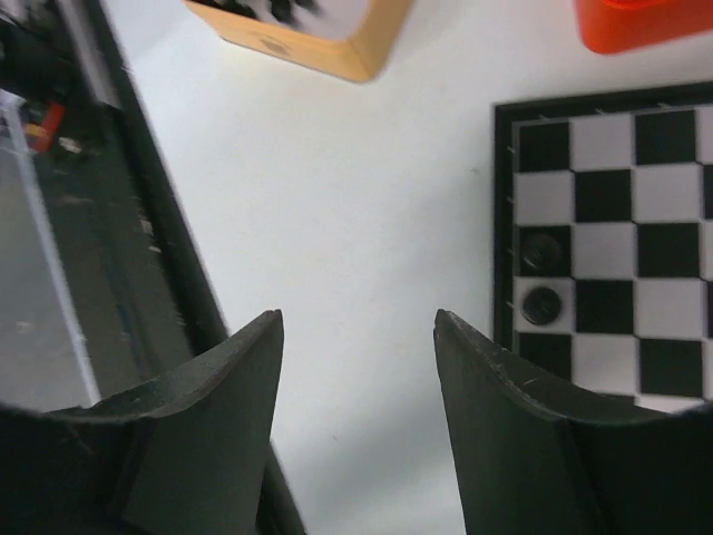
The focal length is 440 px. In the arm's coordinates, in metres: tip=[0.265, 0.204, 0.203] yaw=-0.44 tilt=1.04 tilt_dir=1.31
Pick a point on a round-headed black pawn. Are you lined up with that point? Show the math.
Round-headed black pawn: pixel (543, 303)
Where the gripper would land if lowered straight down: (435, 321)
Gap right in the picture ~ 0.075 m
Gap up in the picture ~ 0.011 m
Picture right, in the arm's axes = (cos(yaw), sin(yaw)) = (cos(-0.44), sin(-0.44)) = (0.905, -0.426)
Picture up, in the arm's axes = (-sin(yaw), cos(yaw)) = (0.426, 0.905)
Move = gap right * picture right + gap up * picture up = 0.075 * (0.905, -0.426) + 0.011 * (0.426, 0.905) = (0.073, -0.022) m
New position = tip + move = (0.265, 0.204) + (0.073, -0.022) = (0.338, 0.182) m
Distance to move = sqrt(0.073**2 + (-0.022)**2) = 0.076 m
Lined up (within 0.02 m)? 0.076 >= 0.02, so no
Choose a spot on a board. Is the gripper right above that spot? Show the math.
Board: pixel (605, 177)
Where the gripper would land if lowered straight down: (435, 321)
Gap right in the picture ~ 0.115 m
Gap up in the picture ~ 0.091 m
Picture right, in the arm's axes = (cos(yaw), sin(yaw)) = (cos(-0.44), sin(-0.44)) = (0.905, -0.426)
Picture up, in the arm's axes = (-sin(yaw), cos(yaw)) = (0.426, 0.905)
Move = gap right * picture right + gap up * picture up = 0.115 * (0.905, -0.426) + 0.091 * (0.426, 0.905) = (0.143, 0.033) m
New position = tip + move = (0.265, 0.204) + (0.143, 0.033) = (0.408, 0.237) m
Distance to move = sqrt(0.143**2 + 0.033**2) = 0.147 m
Lined up (within 0.02 m)? 0.147 >= 0.02, so no
